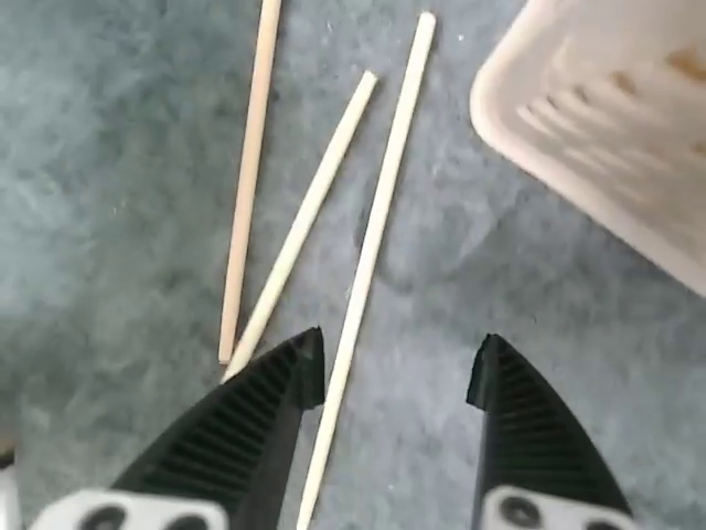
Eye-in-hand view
Tell me which of pixel (207, 507) and pixel (642, 326) is more distant from the lens.
A. pixel (642, 326)
B. pixel (207, 507)
A.
Which is the more faraway one, pixel (522, 371) or pixel (245, 171)?
A. pixel (245, 171)
B. pixel (522, 371)
A.
How far is pixel (420, 137) from me, looking through this camera?
A. 17.5 cm
B. 10.9 cm
A.
